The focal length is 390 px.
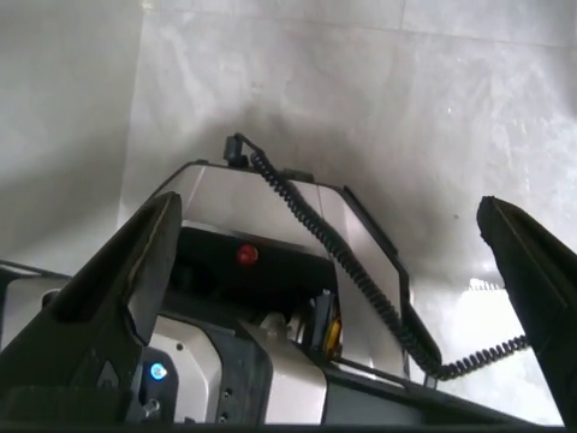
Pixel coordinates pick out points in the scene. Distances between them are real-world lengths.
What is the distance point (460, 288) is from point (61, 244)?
2.589ft

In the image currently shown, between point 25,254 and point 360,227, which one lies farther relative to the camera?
point 25,254

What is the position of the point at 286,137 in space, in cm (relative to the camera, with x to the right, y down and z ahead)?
(-0.2, -16.1, 80.3)

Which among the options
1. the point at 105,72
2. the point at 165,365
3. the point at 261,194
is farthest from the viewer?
the point at 105,72

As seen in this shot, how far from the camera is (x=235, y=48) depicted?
82.2 centimetres

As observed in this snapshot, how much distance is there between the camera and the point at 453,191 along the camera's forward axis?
28.14 inches

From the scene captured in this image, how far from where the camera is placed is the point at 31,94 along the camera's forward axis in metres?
0.69

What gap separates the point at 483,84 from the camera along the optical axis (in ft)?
2.23

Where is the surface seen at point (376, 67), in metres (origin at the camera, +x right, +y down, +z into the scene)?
(0.168, -0.281, 0.736)

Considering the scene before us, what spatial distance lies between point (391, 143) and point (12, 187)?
2.231ft

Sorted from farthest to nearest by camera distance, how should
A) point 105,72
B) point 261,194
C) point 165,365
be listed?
point 105,72, point 261,194, point 165,365

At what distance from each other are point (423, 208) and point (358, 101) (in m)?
0.24

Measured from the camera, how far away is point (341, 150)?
772 millimetres

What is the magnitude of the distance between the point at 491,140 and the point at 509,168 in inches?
2.38

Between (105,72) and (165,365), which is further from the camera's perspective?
(105,72)

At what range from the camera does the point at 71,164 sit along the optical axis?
79.3 centimetres

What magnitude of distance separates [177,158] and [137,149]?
0.11 m

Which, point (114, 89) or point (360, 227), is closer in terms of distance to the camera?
point (360, 227)

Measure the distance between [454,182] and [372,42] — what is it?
0.30 metres

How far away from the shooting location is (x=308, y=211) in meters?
0.53

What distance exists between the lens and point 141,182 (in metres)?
0.93

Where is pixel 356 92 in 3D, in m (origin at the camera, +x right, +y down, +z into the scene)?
(0.131, -0.239, 0.751)

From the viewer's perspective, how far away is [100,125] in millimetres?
834
